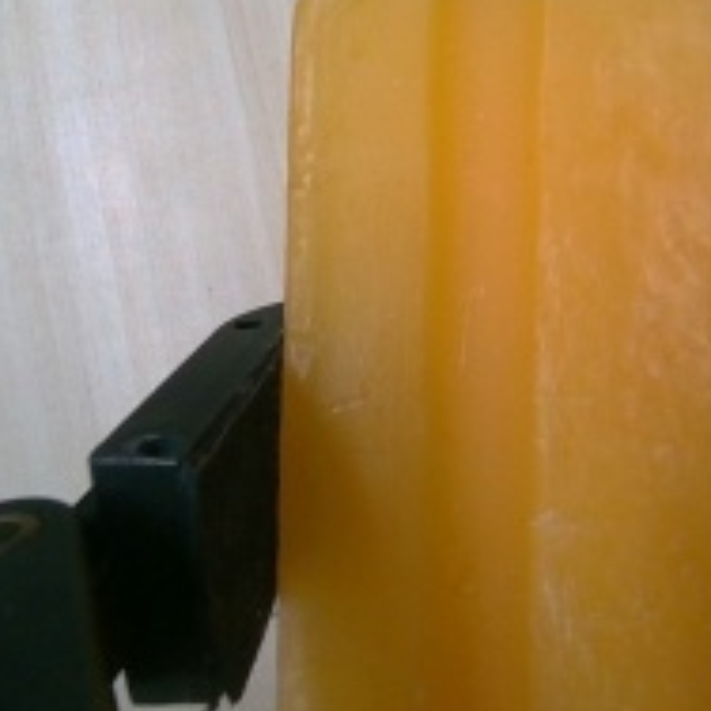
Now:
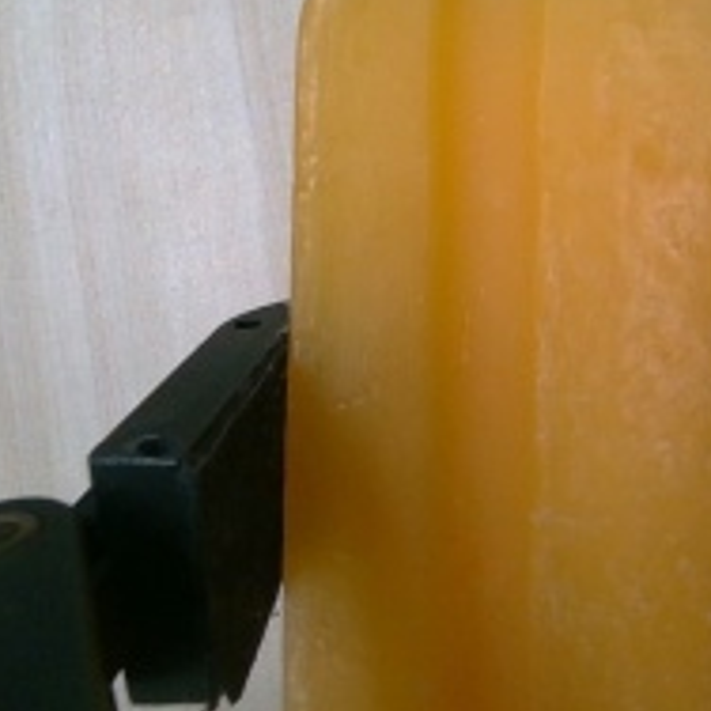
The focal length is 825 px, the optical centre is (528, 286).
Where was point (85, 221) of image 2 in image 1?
[109, 190]
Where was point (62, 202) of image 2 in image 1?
[90, 175]
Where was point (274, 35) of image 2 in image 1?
[259, 34]
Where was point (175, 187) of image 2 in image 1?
[184, 159]
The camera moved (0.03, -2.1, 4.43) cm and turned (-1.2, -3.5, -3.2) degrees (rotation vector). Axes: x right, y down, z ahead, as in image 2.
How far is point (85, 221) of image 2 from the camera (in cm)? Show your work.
In image 1: (109, 190)
Lens distortion: small
Without the rotation = (109, 190) rotated by (1.2, 3.5, 3.2) degrees = (176, 154)
Disparity in x = 176 − 85 = 91 px
Pixels from centre = 176 − 528 = -352 px
Depth = (focal length × move right − pixels from centre × move ahead) ÷ disparity = (825 × 0.03 − (-352) × 4.43) ÷ 91 = (24.75 − (-1559.36)) ÷ 91 = 1584.11 ÷ 91 = 17.4 cm
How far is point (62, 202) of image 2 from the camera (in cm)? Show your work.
In image 1: (90, 175)
Lens distortion: small
Without the rotation = (90, 175) rotated by (1.2, 3.5, 3.2) degrees = (158, 139)
Disparity in x = 158 − 62 = 96 px
Pixels from centre = 158 − 528 = -370 px
Depth = (focal length × move right − pixels from centre × move ahead) ÷ disparity = (825 × 0.03 − (-370) × 4.43) ÷ 96 = (24.75 − (-1639.1)) ÷ 96 = 1663.85 ÷ 96 = 17.3 cm
